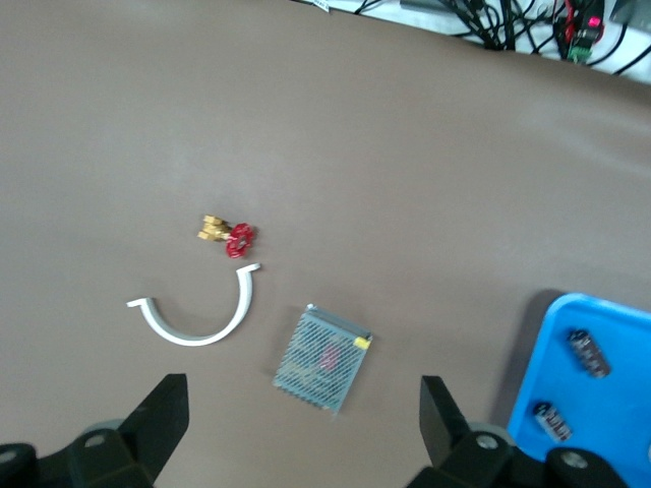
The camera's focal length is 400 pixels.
From where this photo was taken, how far away is the white curved strip at (194, 340)? In cm, please. Reply in plain English. Somewhere near 57.7 centimeters.
What's the camera's distance to the red-and-brass valve at (232, 233)? In cm, please. Reply in plain English. 53.8 centimeters.
How far off is the spot at pixel (321, 51) from the capacitors at (555, 419)? In cm, please. Reply in plain English. 60.4 centimeters or so.
does the tray at (599, 406) exceed 41 centimeters in distance from the camera Yes.
depth from camera for the spot at pixel (231, 60)
In cm, please. Reply in plain English. Roughly 57.0 centimeters.
At what distance from the camera does the capacitors at (555, 419) appear? In cm, please. Reply in plain English. The camera is 52.9 centimeters from the capacitors at (555, 419).
